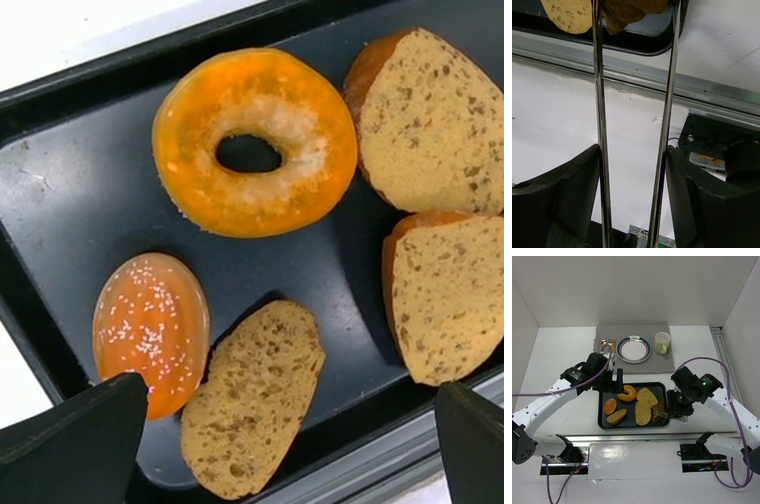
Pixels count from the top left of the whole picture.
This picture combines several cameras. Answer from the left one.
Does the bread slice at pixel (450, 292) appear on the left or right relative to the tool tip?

Right.

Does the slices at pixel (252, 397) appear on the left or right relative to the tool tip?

Left.

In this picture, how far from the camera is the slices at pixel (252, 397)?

~0.292 m.

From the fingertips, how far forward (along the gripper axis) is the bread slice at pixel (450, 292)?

~0.125 m.

